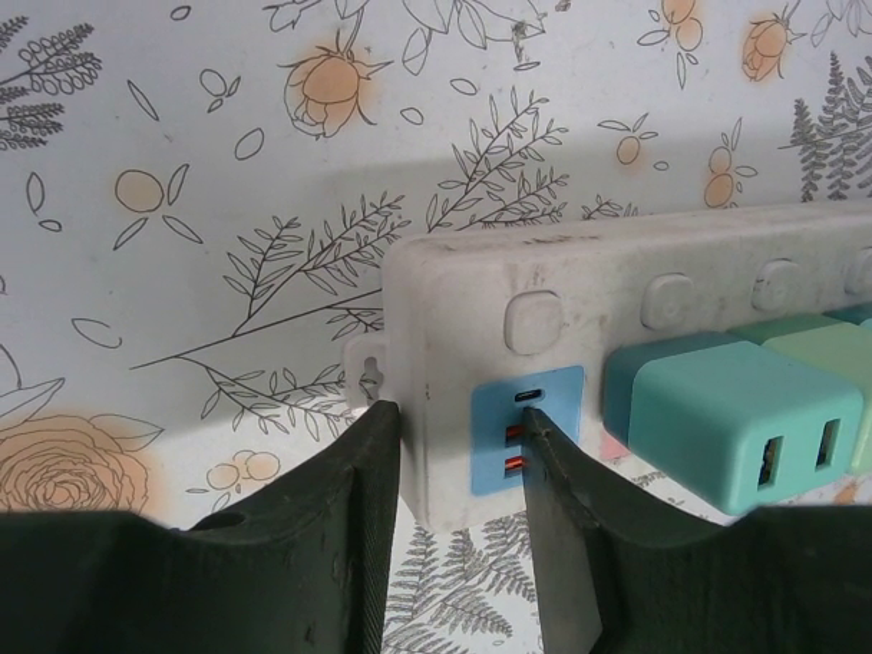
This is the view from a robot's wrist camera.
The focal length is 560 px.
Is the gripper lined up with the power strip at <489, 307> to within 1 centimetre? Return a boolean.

False

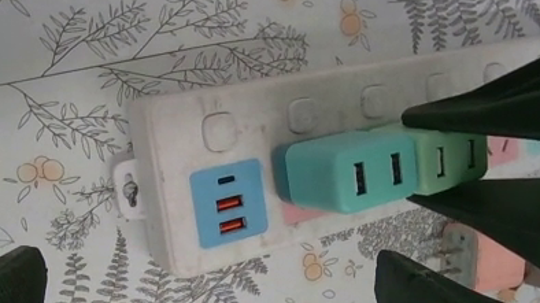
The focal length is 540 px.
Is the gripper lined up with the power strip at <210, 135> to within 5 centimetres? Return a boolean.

True

